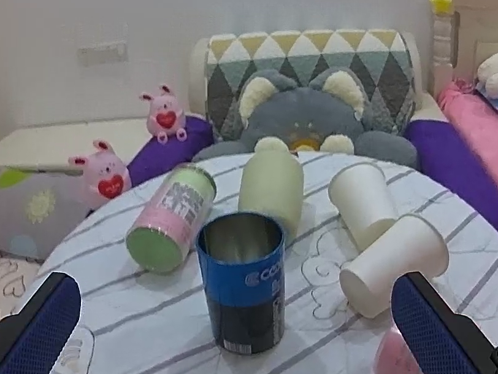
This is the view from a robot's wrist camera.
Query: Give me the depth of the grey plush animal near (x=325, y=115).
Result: ~98.8 cm.
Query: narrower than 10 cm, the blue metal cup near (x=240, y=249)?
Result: Yes.
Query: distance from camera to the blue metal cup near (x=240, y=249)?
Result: ~29.4 cm.
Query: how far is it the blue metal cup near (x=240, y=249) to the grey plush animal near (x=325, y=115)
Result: ~76.1 cm.
